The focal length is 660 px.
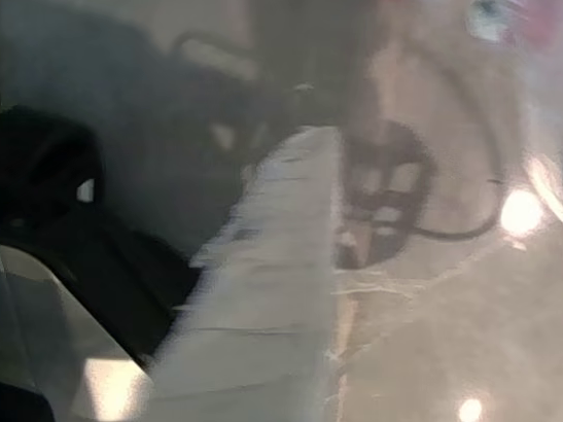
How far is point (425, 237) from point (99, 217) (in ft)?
0.920

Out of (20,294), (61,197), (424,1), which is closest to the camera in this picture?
(20,294)

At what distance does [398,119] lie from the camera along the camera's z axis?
1.867ft

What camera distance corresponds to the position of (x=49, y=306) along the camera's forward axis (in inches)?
16.56

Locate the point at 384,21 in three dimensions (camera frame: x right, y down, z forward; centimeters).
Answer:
(8.5, -15.7, 54.5)

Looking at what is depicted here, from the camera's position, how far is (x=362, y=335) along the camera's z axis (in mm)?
649

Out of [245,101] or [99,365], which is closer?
[99,365]

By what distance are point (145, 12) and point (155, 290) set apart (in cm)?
26.0

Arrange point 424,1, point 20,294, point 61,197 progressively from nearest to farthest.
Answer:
point 20,294, point 61,197, point 424,1

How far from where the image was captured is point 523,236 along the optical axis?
57.3cm

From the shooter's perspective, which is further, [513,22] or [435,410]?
[435,410]

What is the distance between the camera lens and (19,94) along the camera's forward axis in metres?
0.657

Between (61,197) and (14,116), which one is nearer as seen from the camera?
(61,197)

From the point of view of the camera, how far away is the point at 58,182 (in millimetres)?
561

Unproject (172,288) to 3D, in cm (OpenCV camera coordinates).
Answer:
(-7.4, 5.4, 48.9)

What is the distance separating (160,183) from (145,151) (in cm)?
3.2

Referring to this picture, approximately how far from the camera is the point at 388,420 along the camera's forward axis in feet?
2.207

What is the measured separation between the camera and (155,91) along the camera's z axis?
0.620 meters

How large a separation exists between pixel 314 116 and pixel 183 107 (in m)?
0.119

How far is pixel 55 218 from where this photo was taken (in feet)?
1.486

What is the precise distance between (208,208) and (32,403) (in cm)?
24.7

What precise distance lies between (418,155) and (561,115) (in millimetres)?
127

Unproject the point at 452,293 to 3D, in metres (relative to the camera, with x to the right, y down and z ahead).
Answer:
(0.158, 0.077, 0.609)
